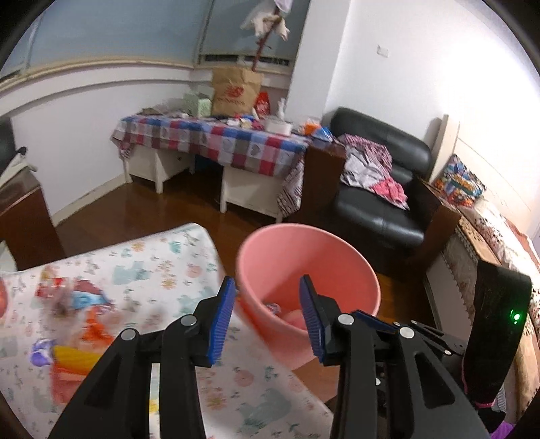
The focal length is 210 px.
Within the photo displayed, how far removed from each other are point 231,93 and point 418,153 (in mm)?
1344

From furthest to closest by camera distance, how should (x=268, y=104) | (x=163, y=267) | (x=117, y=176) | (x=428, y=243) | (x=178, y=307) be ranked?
1. (x=268, y=104)
2. (x=117, y=176)
3. (x=428, y=243)
4. (x=163, y=267)
5. (x=178, y=307)

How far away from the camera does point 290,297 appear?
0.46 meters

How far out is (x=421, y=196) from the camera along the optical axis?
0.97 m

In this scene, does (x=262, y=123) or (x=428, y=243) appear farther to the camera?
(x=262, y=123)

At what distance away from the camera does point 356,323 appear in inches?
2.83

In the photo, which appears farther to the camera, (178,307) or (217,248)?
(217,248)

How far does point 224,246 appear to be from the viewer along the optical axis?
105.7 cm

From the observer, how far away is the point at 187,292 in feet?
0.87

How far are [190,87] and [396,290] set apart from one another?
2352 millimetres

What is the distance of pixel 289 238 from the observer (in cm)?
38.4

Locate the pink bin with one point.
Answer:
[305,270]

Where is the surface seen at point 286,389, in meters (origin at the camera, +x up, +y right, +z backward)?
(-0.173, 0.019, -0.177)

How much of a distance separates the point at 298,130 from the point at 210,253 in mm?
1192

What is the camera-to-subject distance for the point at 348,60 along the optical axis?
1.08 metres

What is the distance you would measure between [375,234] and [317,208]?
31.6 centimetres

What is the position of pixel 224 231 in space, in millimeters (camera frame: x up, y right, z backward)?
(-10, -247, -1142)

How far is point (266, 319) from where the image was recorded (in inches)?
8.65
